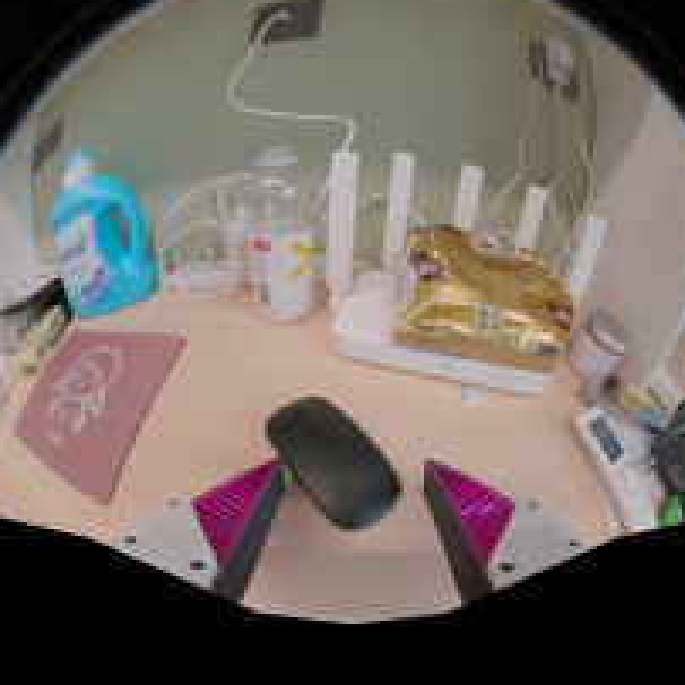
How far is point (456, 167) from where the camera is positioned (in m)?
0.319

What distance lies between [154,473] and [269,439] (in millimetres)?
104

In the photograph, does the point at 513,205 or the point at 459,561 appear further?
the point at 513,205

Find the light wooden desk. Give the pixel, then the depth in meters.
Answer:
(211,401), 0.240 meters

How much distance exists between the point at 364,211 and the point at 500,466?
33.6 centimetres

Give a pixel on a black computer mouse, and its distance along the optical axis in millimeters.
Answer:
(330,459), 178 millimeters

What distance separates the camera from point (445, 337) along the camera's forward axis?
23.2cm

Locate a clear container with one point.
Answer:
[283,272]

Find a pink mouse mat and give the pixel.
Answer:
(93, 401)

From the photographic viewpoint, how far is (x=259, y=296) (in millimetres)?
303

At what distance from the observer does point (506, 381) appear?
0.243 m

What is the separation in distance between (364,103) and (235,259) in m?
0.256

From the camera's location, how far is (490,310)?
8.75 inches

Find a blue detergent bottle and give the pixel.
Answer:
[103, 232]

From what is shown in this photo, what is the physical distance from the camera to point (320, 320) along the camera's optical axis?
334mm

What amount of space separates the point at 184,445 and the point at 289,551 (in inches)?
4.65

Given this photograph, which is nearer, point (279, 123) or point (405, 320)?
point (405, 320)

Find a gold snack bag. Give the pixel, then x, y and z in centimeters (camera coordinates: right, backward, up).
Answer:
(483, 300), at (11.5, -22.4, 3.6)

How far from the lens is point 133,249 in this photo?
13.05 inches

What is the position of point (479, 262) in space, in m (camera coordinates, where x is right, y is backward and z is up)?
(0.112, -0.219, 0.066)

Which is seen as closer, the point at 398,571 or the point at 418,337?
the point at 398,571

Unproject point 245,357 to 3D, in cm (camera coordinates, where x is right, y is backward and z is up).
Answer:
(-9.6, -28.4, -1.4)

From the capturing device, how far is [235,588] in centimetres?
6.6
